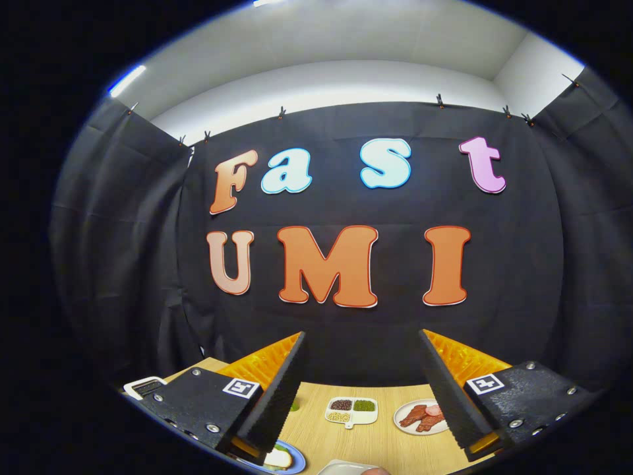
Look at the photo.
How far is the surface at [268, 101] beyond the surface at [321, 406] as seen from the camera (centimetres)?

64.1 centimetres.

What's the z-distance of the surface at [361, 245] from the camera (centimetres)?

66.2 centimetres.

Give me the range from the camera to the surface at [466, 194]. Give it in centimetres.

57.2 centimetres.

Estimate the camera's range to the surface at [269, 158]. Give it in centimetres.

88.6 centimetres.

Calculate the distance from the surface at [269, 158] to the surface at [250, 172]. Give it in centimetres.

11.2 centimetres.

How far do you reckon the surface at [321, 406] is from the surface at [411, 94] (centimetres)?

155.7 centimetres.

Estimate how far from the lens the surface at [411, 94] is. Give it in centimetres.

78.6 centimetres.

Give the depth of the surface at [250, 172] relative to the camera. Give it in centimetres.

90.9 centimetres.

